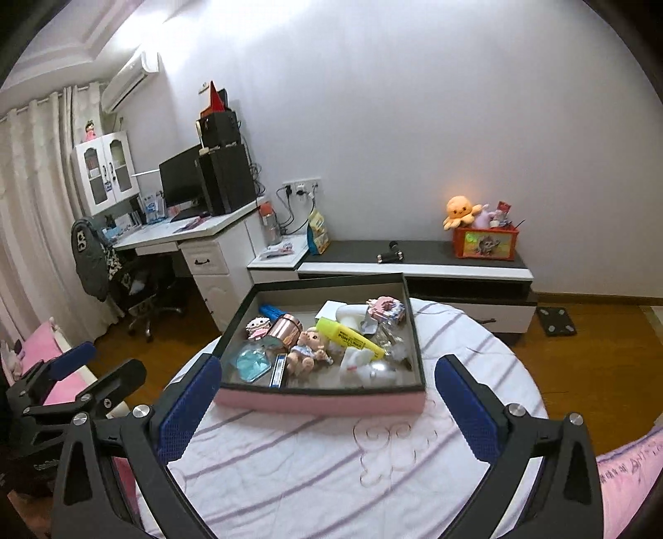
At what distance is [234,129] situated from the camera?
1.206 metres

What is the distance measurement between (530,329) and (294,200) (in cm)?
161.8

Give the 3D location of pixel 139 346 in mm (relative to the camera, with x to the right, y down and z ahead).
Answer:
(-1465, 487, 1562)

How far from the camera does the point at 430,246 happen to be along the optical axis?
129.2cm

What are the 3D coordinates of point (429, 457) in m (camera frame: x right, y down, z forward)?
(0.110, 0.184, 0.211)

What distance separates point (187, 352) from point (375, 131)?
68.55 inches

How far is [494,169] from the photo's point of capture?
1027 mm

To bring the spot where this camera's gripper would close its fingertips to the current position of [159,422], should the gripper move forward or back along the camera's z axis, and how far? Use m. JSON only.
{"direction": "back", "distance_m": 0.070}

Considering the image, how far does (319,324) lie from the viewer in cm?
35.9

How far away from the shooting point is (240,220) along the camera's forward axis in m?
1.314

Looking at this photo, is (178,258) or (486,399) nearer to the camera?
(486,399)

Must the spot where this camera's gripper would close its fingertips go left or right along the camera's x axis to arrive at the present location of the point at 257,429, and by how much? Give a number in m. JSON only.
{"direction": "left", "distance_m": 0.088}

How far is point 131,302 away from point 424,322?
76.68 inches

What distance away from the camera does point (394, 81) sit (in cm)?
95.4

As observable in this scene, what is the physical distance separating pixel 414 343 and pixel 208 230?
112.0cm

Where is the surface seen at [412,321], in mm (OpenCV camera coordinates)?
(116, 49, 328)

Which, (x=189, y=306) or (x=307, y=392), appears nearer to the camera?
(x=307, y=392)

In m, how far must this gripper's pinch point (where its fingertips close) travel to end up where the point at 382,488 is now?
0.190

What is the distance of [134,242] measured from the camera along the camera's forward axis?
1.404 m

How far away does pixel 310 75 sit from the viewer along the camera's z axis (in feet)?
3.433

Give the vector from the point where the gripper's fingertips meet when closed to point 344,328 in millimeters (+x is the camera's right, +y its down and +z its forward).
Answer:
(23, 23, 218)

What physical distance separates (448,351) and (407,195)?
44.72 inches

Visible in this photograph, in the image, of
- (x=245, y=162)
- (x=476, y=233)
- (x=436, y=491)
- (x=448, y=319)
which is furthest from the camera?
(x=245, y=162)

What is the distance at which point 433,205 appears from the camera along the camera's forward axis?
1256mm

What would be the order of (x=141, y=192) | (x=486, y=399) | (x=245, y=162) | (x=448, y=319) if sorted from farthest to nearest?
(x=141, y=192) > (x=245, y=162) > (x=448, y=319) > (x=486, y=399)

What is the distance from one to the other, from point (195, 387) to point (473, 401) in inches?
4.02

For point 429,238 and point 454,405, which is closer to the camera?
point 454,405
